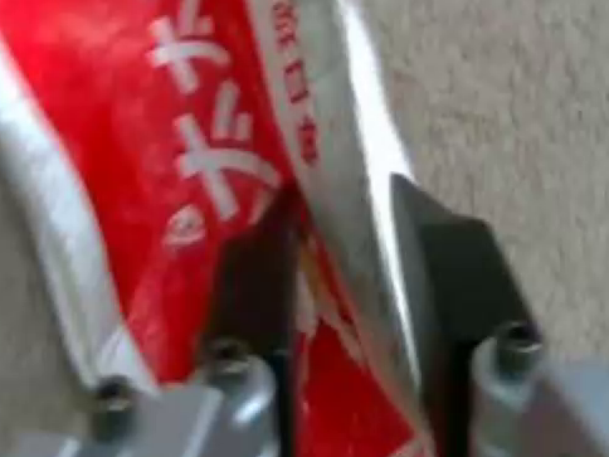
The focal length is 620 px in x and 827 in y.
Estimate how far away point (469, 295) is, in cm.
9.7
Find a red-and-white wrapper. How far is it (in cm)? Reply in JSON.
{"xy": [160, 45], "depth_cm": 14.1}
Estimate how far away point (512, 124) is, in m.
0.214
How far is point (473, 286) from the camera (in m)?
0.099
